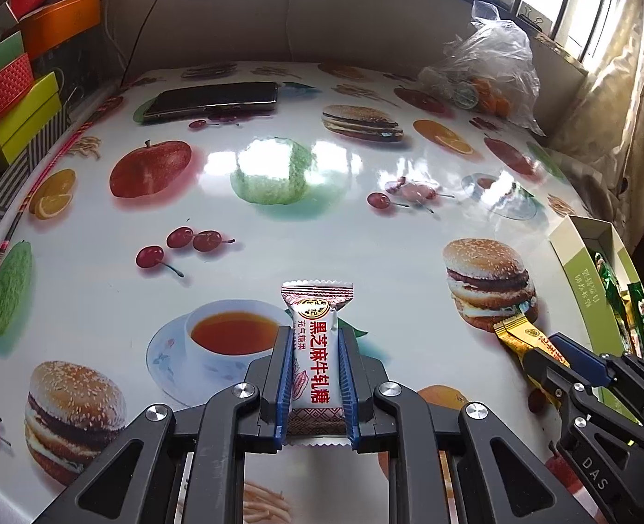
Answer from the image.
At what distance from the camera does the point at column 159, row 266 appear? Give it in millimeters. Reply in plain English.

Along the camera's viewing axis, the point at column 159, row 266 is 162 millimeters out.

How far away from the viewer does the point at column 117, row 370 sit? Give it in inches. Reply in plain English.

The point at column 117, row 370 sits 4.8 inches from the camera.

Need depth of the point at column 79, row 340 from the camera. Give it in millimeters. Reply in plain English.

The point at column 79, row 340 has a depth from the camera of 124 millimeters.

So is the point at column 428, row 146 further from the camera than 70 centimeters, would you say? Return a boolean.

false

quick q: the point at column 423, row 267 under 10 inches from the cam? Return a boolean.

true

